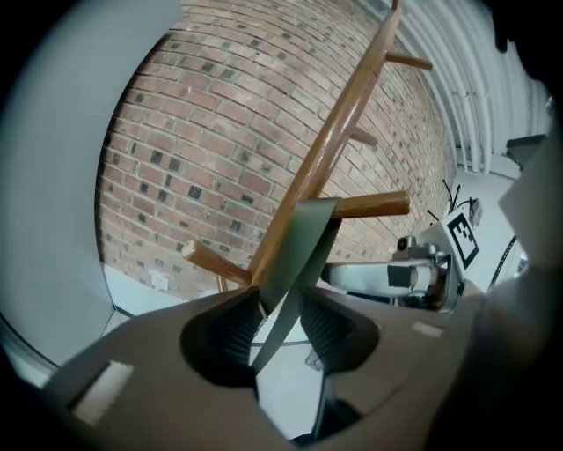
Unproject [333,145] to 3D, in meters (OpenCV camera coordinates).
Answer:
(0.056, -0.082, 0.122)

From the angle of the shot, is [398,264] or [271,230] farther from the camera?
[271,230]

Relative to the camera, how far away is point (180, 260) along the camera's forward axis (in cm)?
47.3

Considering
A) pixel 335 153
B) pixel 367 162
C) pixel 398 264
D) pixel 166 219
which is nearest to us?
pixel 398 264

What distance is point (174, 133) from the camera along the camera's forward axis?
31.2 centimetres

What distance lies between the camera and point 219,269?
0.111 meters

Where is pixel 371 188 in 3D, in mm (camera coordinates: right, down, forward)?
(452, -171, 568)

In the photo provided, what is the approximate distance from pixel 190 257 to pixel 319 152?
5.92 inches

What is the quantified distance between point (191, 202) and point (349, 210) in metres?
0.481

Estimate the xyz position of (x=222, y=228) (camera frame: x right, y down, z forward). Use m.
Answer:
(-0.215, 0.018, 0.471)

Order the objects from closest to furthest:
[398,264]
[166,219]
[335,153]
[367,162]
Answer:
[398,264], [335,153], [166,219], [367,162]

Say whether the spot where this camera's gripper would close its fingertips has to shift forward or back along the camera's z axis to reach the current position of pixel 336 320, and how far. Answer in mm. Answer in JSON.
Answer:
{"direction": "back", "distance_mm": 53}

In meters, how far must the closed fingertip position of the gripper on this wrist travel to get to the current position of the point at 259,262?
0.051

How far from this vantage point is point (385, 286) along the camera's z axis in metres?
0.087

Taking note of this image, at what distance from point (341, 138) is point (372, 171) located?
0.580 meters

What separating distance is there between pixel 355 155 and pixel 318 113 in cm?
23.6

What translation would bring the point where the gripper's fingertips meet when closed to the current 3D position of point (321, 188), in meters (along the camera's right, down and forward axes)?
(0.037, -0.092, 0.027)

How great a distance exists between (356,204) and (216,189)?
43.5 cm

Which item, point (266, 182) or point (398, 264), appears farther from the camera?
point (266, 182)

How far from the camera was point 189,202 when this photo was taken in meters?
0.407

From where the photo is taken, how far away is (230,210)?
0.455 metres

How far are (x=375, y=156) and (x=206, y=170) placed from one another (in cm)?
71.4

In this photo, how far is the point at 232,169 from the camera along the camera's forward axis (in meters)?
0.407

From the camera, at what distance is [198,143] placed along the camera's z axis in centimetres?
34.7

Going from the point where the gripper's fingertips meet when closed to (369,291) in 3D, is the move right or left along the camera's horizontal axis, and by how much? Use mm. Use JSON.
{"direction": "right", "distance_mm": 69}

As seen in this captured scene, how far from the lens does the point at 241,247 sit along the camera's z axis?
0.518m

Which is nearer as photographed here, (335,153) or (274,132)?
(335,153)
